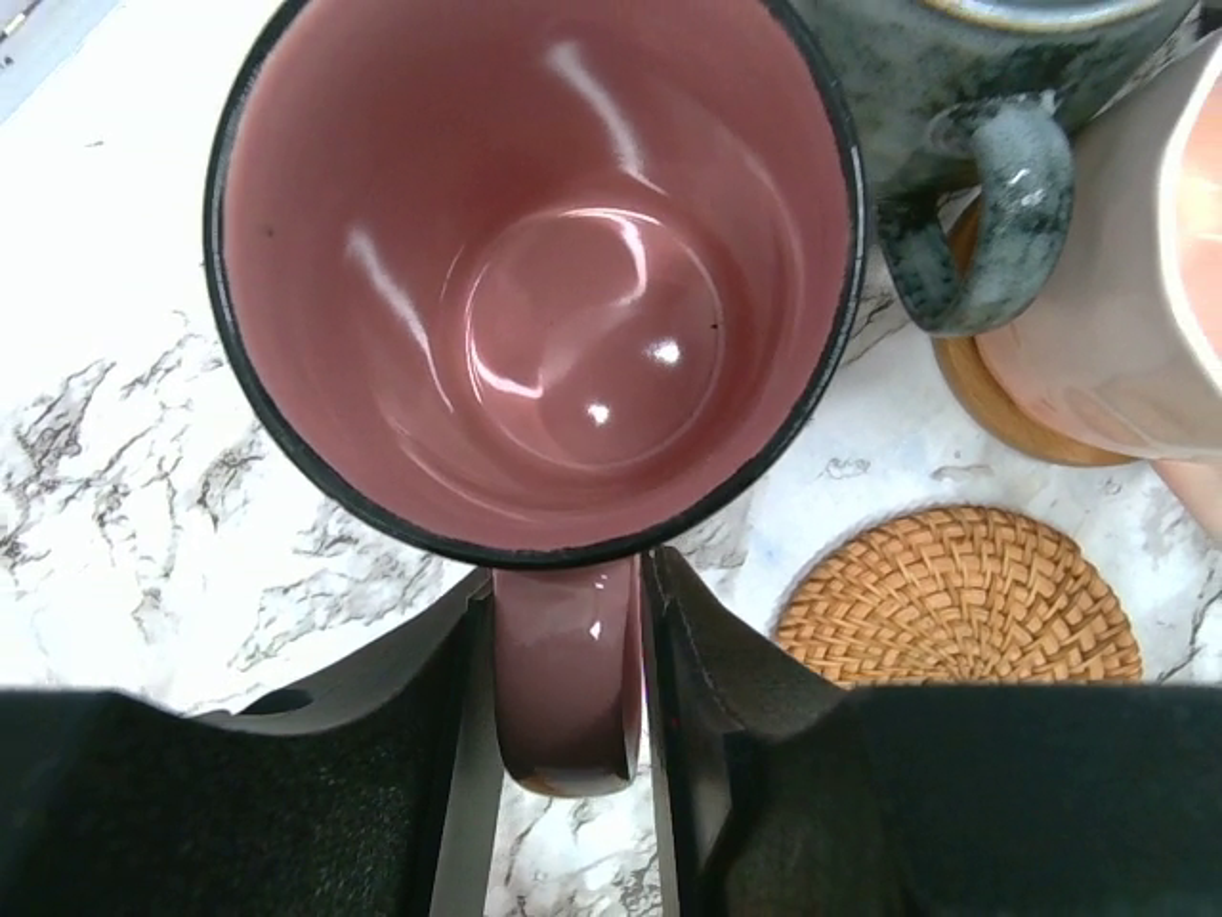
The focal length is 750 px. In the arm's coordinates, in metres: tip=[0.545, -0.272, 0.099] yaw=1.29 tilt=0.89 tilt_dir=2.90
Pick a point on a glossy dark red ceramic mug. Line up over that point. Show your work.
Glossy dark red ceramic mug: pixel (537, 247)
Going straight down, the gripper lands at: (581, 561)
Offset right in the picture ≈ -0.006 m
Offset up in the picture ≈ 0.058 m
Picture right, in the arm's axes = (cos(yaw), sin(yaw)) = (cos(1.29), sin(1.29)) = (0.277, 0.961)
Picture up, in the arm's axes = (-sin(yaw), cos(yaw)) = (-0.961, 0.277)
Move = offset right × picture right + offset up × picture up = -0.006 × (0.277, 0.961) + 0.058 × (-0.961, 0.277) = (-0.057, 0.010) m
Target = tip + move = (0.545, -0.272) + (-0.057, 0.010) = (0.488, -0.262) m
Length of the move = √((-0.057)² + 0.010²) = 0.058 m
Lined up before the move (within 0.02 m)? 0.058 ≥ 0.02, so no
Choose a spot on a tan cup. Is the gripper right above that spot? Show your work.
Tan cup: pixel (1114, 362)
Going straight down, the gripper lands at: (581, 561)
Offset right in the picture ≈ 0.102 m
Offset up in the picture ≈ 0.039 m
Picture right, in the arm's axes = (cos(yaw), sin(yaw)) = (cos(1.29), sin(1.29)) = (0.277, 0.961)
Picture up, in the arm's axes = (-sin(yaw), cos(yaw)) = (-0.961, 0.277)
Move = offset right × picture right + offset up × picture up = 0.102 × (0.277, 0.961) + 0.039 × (-0.961, 0.277) = (-0.009, 0.109) m
Target = tip + move = (0.545, -0.272) + (-0.009, 0.109) = (0.536, -0.163) m
Length of the move = √((-0.009)² + 0.109²) = 0.109 m
Lined up (within 0.02 m)? 0.109 ≥ 0.02, so no
